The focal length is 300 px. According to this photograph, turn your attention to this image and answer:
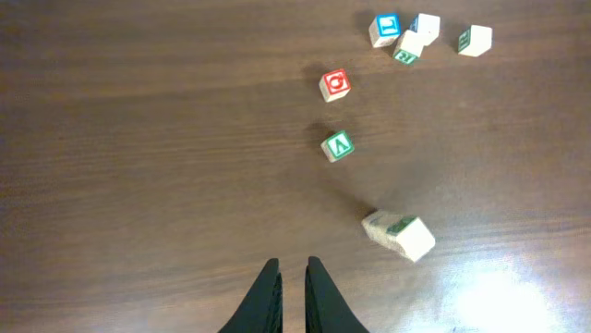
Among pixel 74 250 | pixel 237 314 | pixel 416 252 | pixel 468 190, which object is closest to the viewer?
pixel 237 314

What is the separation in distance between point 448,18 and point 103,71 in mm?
508

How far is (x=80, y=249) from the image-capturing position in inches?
14.94

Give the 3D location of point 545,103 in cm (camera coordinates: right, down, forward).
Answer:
(38.6, -9.9, 46.0)

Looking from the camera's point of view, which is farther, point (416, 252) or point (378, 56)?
point (378, 56)

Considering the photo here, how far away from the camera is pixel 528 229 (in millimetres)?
438

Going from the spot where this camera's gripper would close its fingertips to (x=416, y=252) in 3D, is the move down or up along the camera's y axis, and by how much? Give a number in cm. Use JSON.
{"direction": "down", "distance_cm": 5.1}

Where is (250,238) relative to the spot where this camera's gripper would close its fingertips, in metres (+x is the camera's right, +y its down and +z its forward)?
(-0.060, 0.061, 0.305)

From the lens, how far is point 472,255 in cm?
42.7

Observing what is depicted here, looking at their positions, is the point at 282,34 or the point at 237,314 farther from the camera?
the point at 282,34

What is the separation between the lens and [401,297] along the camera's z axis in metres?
0.412

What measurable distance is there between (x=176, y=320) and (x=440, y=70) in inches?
20.03

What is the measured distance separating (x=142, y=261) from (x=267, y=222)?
0.550ft

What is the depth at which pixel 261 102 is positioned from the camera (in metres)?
0.418

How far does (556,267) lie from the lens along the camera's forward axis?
437 mm

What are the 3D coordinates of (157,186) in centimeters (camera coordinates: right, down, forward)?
(-18.4, 2.5, 39.5)

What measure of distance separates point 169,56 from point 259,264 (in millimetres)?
308

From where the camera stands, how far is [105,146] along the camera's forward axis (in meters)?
0.394

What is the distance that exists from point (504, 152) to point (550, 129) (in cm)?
8.8

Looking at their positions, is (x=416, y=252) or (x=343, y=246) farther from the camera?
(x=343, y=246)

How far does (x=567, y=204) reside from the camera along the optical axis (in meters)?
0.448

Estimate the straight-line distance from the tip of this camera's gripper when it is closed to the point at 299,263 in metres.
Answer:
0.323

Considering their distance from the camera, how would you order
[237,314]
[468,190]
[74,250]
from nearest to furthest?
[237,314]
[74,250]
[468,190]

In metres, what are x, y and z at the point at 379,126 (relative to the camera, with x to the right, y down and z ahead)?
(0.119, -0.059, 0.431)

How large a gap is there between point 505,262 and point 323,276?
473 mm

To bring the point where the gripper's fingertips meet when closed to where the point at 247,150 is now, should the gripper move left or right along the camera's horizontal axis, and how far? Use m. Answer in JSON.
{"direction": "left", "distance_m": 0.067}

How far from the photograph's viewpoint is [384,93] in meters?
0.436
